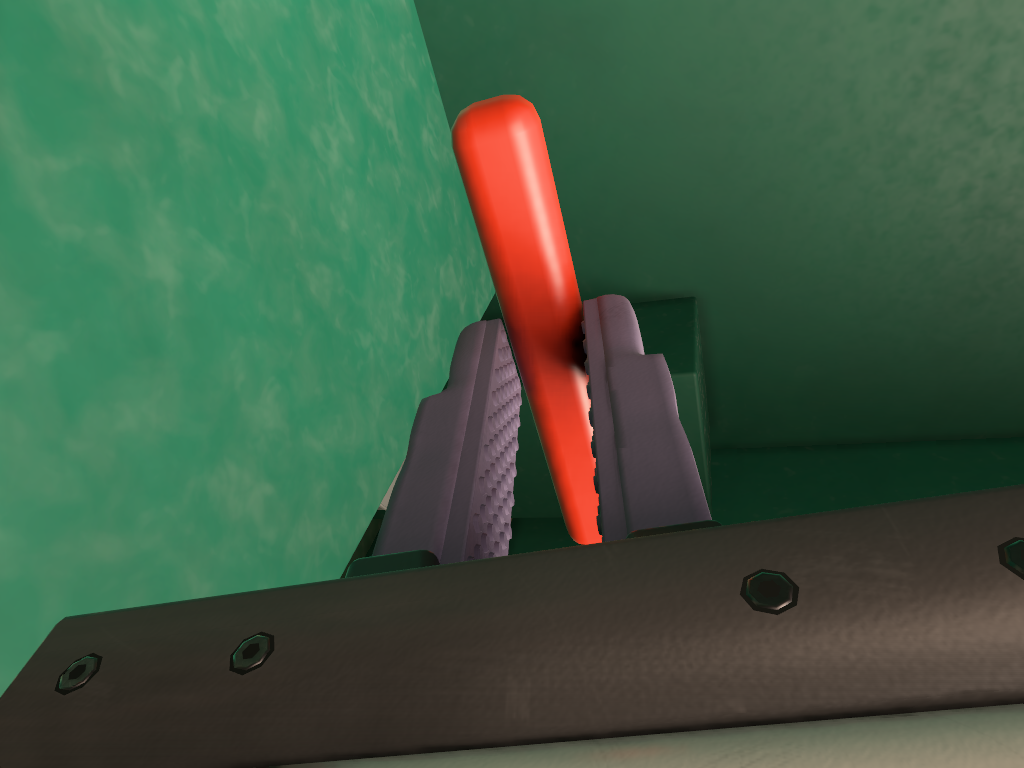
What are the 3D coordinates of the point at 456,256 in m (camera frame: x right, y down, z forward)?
(-0.079, -0.180, 0.913)

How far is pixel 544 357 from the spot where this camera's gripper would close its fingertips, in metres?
0.006

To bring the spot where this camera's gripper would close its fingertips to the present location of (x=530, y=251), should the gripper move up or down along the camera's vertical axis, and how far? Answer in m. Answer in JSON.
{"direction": "up", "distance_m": 0.018}

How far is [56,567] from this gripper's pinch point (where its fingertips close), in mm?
341

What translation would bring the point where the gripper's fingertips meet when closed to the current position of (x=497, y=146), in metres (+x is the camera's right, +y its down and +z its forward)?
(-0.012, -0.036, -0.030)

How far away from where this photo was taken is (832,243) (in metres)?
1.681

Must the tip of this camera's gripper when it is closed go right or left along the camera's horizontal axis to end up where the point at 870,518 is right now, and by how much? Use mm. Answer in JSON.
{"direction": "right", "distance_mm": 24}

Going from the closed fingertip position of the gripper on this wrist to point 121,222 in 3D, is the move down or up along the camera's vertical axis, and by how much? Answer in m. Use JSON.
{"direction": "up", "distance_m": 0.092}

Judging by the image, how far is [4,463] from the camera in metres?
0.329

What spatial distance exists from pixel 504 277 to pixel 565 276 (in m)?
0.013

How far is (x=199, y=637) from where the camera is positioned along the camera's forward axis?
0.069m

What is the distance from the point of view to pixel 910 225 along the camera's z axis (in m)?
1.614

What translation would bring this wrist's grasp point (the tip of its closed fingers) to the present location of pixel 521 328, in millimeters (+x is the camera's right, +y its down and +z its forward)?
(-7, -3, -8)

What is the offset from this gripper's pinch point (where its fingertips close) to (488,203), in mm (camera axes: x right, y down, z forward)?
(-14, -27, -23)

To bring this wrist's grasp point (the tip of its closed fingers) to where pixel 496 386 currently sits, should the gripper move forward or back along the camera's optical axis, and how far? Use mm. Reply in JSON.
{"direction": "back", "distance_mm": 23}

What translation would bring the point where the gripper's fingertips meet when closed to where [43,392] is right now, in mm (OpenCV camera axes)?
(-263, 14, 198)

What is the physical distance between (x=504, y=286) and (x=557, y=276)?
1.2cm

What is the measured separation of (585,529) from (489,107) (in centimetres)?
11.0

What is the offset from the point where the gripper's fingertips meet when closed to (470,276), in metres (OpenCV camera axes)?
(-0.071, -0.150, 0.806)

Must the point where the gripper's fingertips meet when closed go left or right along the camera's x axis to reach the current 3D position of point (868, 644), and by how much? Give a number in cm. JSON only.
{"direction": "right", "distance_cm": 1.9}
